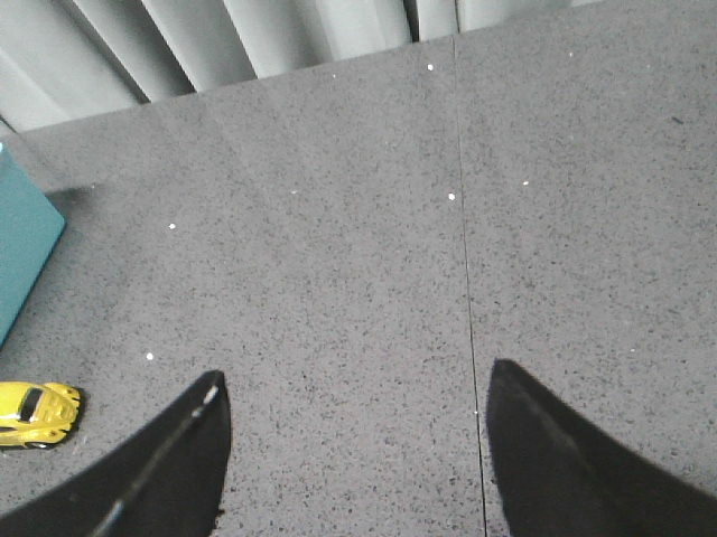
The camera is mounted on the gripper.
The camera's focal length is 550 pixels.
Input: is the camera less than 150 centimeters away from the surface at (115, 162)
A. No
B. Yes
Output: B. Yes
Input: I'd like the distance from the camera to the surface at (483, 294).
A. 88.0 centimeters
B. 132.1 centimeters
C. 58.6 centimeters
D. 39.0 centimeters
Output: D. 39.0 centimeters
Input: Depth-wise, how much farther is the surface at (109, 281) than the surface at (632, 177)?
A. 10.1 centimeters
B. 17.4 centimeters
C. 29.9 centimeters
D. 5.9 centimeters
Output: A. 10.1 centimeters
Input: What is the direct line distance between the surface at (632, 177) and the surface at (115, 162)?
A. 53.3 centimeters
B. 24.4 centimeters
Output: A. 53.3 centimeters
